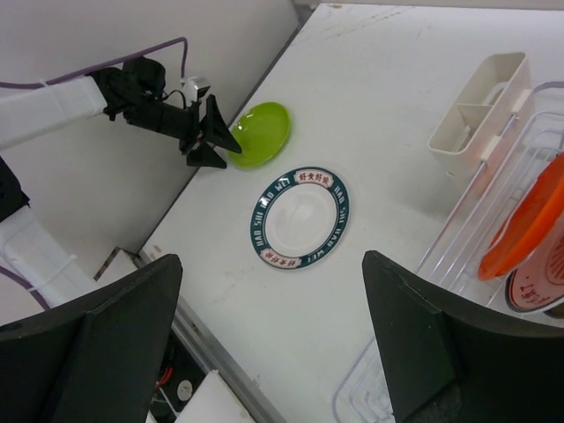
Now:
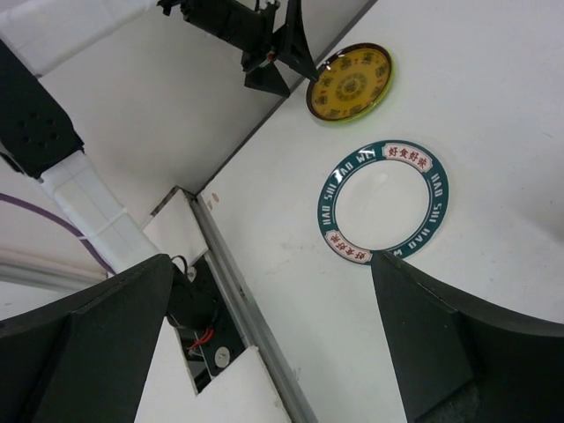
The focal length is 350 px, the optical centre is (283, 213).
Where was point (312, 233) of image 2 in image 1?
[249, 256]
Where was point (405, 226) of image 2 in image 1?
[322, 231]
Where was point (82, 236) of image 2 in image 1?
[31, 288]
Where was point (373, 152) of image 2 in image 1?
[287, 180]
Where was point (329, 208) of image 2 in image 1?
[260, 232]
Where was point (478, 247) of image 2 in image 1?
[378, 232]
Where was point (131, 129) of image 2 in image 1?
[67, 199]
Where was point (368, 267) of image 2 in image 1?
[301, 270]
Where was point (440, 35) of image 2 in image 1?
[321, 89]
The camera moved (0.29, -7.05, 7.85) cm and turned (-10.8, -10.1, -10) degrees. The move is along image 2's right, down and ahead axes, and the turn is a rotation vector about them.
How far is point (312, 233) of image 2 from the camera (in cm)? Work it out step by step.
In image 1: (249, 256)
Lens distortion: small
Corrected for the turn = (249, 256) rotated by (10.8, 10.1, 10) degrees = (310, 189)
Parallax in y = 189 - 233 = -44 px
Pixels from centre = 189 - 213 = -24 px
Depth = (focal length · move down - pixels from centre · move ahead) / parallax = (350 · (-7.05) - (-24) · 7.85) / (-44) = (-2467.5 - (-188.4)) / (-44) = -2279.1 / (-44) = 51.8 cm
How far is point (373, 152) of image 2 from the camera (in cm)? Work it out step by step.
In image 1: (287, 180)
Lens distortion: small
Corrected for the turn = (287, 180) rotated by (10.8, 10.1, 10) degrees = (363, 117)
Parallax in y = 117 - 152 = -35 px
Pixels from centre = 117 - 213 = -96 px
Depth = (focal length · move down - pixels from centre · move ahead) / parallax = (350 · (-7.05) - (-96) · 7.85) / (-35) = (-2467.5 - (-753.6)) / (-35) = -1713.9 / (-35) = 49.0 cm
